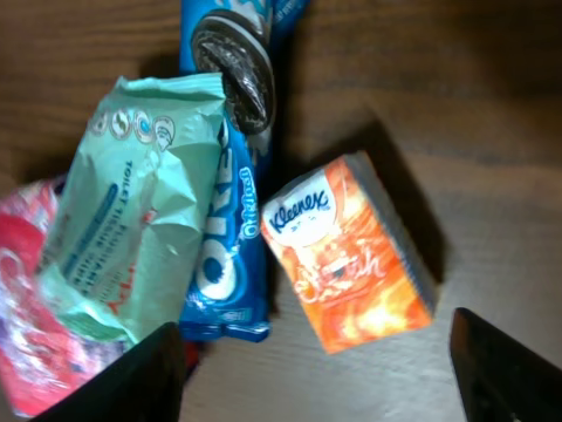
**Question:** What's farther from the viewpoint: the surface at (x=110, y=152) or the surface at (x=498, y=73)?
**Answer:** the surface at (x=110, y=152)

**Question:** What's the range from the camera to the surface at (x=427, y=167)?
**Answer:** 154 mm

**Question:** Estimate depth: the surface at (x=101, y=251).
**Answer:** 161 mm

**Question:** Between the surface at (x=305, y=81) and the surface at (x=498, y=73), how far is it?
**Answer:** 79 mm

